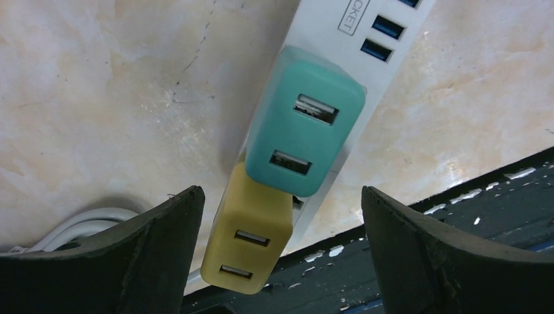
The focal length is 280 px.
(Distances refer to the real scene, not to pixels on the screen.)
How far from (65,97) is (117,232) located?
112 mm

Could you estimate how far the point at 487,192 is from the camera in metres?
0.176

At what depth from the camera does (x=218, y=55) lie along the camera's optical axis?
14.5 centimetres

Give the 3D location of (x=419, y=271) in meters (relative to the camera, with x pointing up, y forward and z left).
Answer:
(-0.035, 0.086, -0.043)

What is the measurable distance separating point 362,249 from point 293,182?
0.133 meters

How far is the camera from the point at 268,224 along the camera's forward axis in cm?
9.5

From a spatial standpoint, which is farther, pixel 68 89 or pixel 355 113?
pixel 68 89

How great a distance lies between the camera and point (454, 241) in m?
0.078

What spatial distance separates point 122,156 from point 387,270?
0.156m

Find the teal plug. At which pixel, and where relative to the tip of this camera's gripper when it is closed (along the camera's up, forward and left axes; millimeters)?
(304, 131), offset (26, -68, -6)

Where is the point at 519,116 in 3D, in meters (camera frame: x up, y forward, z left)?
(0.023, 0.158, -0.135)

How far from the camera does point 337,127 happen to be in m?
0.081

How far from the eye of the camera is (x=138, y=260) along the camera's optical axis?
8.3 cm

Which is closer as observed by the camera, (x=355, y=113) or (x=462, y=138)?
(x=355, y=113)

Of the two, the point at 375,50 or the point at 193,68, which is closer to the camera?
the point at 375,50

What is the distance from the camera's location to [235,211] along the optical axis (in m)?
0.094

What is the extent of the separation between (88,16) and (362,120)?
0.466 feet

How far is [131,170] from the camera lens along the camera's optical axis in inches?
6.78
